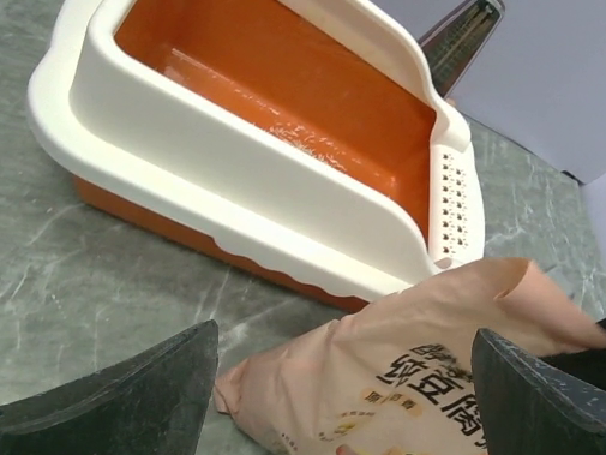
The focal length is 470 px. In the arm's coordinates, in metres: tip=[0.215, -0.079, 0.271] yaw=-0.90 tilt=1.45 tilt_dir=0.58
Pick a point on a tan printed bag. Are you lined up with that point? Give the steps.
Tan printed bag: pixel (366, 401)
Going straight down, the gripper lands at: (144, 453)
Error right in the image ≈ 0.093 m
Error up in the image ≈ 0.023 m
Image right, in the arm's axes = (cos(yaw), sin(yaw)) = (cos(-0.90), sin(-0.90)) = (0.622, -0.783)
Image up, in the arm's axes = (-sin(yaw), cos(yaw)) = (0.783, 0.622)
Move = error right × image right + error up × image up = 0.093 × (0.622, -0.783) + 0.023 × (0.783, 0.622) = (0.076, -0.059) m
Target = tip + move = (0.215, -0.079) + (0.076, -0.059) = (0.291, -0.138) m
Length of the move = √(0.076² + (-0.059)²) = 0.096 m
Lined up (within 0.02 m)? 0.096 ≥ 0.02, so no
